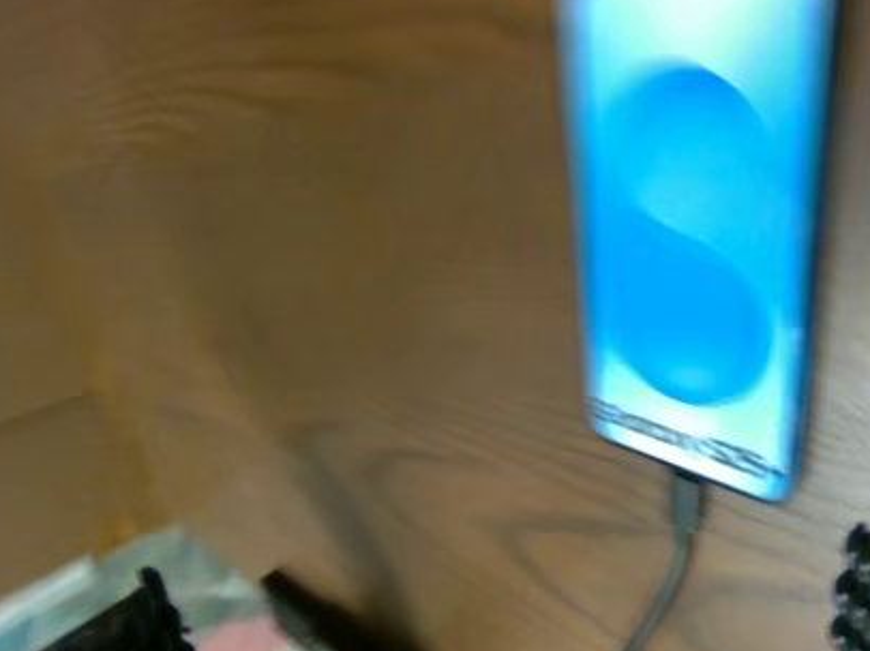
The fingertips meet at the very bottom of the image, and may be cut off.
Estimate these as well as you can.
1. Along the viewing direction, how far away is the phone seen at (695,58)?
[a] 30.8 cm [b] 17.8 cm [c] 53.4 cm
[b] 17.8 cm
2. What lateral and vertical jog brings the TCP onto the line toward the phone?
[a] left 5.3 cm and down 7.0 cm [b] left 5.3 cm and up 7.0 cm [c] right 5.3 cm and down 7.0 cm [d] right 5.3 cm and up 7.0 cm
[d] right 5.3 cm and up 7.0 cm
